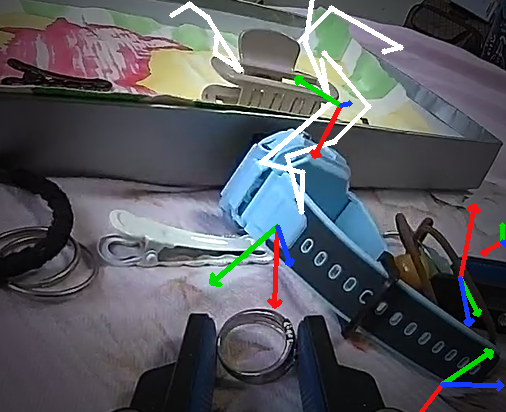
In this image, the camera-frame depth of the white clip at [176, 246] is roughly 14.1 cm.
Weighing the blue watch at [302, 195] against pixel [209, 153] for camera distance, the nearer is the blue watch at [302, 195].
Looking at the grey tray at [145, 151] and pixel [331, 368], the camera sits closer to pixel [331, 368].
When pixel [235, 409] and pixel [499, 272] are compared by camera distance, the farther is pixel [499, 272].
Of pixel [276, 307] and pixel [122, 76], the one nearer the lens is pixel [276, 307].
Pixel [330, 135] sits 19.9 cm from the camera.
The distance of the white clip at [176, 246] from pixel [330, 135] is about 9.0 cm.
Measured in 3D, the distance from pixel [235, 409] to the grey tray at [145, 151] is 9.8 cm.
